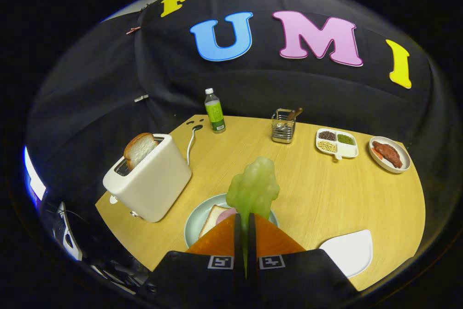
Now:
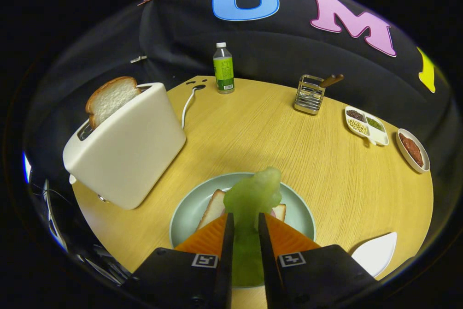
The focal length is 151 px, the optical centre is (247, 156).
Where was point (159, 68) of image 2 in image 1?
[161, 107]
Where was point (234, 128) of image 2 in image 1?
[226, 162]
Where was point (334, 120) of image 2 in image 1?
[306, 144]
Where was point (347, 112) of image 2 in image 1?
[318, 135]
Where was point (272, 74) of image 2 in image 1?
[256, 110]
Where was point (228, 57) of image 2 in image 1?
[216, 101]
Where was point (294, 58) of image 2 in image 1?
[271, 93]
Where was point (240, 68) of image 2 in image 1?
[228, 106]
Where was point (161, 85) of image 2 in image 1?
[170, 137]
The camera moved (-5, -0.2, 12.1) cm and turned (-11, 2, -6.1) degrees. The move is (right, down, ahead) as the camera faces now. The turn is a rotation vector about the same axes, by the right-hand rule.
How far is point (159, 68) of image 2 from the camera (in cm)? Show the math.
In image 1: (161, 107)
Lens distortion: too large to triangulate
Depth ≈ 63.6 cm
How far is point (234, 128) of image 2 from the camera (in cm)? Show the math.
In image 1: (226, 162)
Lens distortion: too large to triangulate
Depth ≈ 35.4 cm
